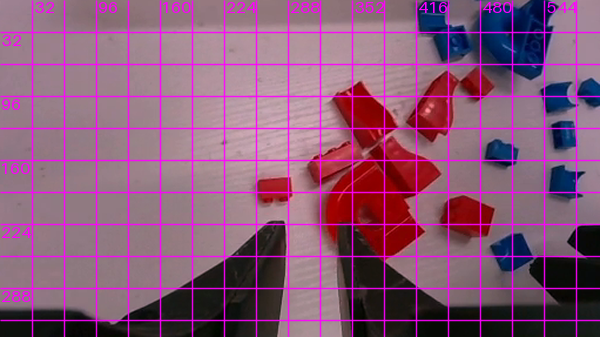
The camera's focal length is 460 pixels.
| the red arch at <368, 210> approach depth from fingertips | 0.051 metres. |
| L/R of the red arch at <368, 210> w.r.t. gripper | Right. |
